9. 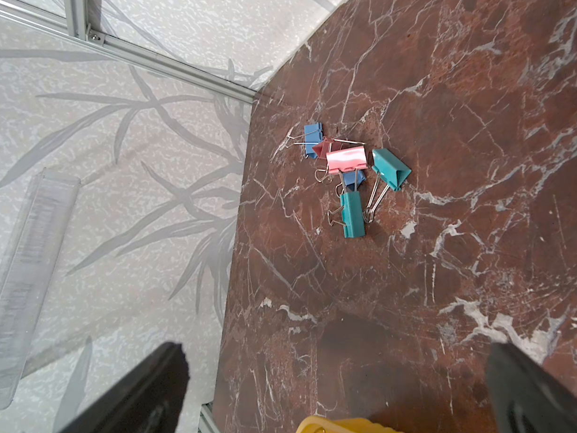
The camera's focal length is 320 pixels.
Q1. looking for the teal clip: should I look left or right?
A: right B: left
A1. A

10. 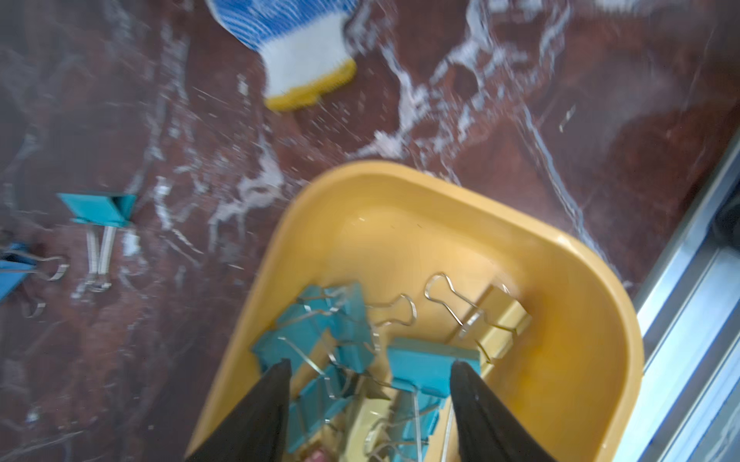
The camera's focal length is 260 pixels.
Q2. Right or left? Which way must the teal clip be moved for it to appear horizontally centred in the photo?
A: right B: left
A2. A

